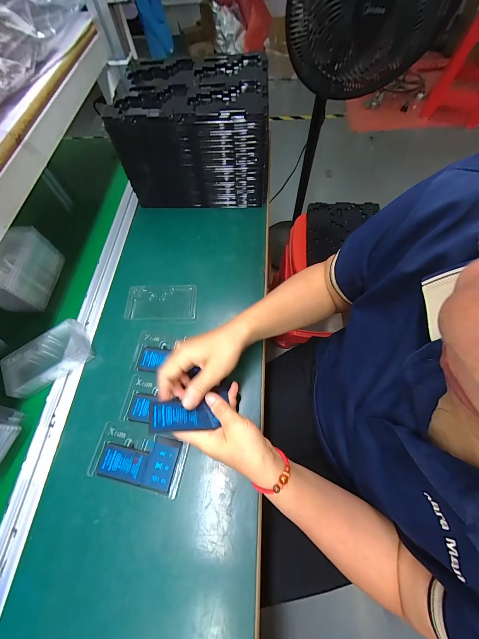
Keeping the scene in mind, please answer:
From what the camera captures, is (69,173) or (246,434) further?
(69,173)

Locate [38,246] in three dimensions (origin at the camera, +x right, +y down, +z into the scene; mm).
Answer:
(-369, -135, 471)

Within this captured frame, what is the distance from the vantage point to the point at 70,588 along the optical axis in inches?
12.51

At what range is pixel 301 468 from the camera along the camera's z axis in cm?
33.8

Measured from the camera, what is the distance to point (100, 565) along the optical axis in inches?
12.84

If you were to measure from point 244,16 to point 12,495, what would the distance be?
2.851 meters

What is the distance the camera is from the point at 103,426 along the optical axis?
384 mm

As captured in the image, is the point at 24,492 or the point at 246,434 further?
the point at 24,492

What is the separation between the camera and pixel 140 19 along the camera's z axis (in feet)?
5.761

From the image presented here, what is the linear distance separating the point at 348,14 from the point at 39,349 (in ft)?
2.819

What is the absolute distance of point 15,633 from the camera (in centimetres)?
30.0

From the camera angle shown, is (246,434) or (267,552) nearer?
(246,434)

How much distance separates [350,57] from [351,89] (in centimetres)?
6.4

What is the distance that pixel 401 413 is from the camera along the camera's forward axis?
0.788ft

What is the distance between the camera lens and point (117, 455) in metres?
0.365

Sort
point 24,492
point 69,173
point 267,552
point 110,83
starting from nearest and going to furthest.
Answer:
point 24,492 → point 267,552 → point 110,83 → point 69,173

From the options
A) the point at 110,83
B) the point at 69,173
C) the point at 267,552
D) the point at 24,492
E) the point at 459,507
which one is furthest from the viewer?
the point at 69,173

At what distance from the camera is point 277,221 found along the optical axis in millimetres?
1414

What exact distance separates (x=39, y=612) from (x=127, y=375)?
0.283 metres

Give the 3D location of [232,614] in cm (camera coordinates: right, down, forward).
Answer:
(-0.8, 33.5, 30.0)

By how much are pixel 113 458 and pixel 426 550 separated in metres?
0.365

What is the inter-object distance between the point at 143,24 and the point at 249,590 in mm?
2903

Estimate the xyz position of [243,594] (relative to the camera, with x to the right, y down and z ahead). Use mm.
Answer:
(4, 320, 307)
